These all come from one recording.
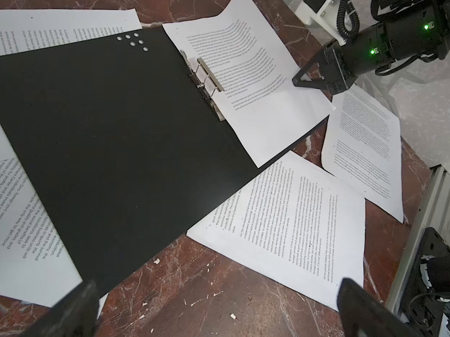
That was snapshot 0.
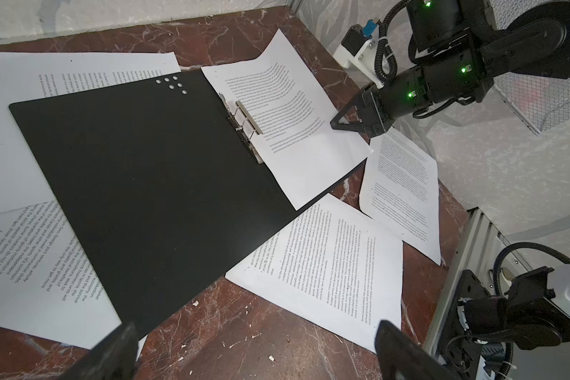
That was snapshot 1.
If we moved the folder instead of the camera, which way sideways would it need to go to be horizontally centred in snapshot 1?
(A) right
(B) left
A
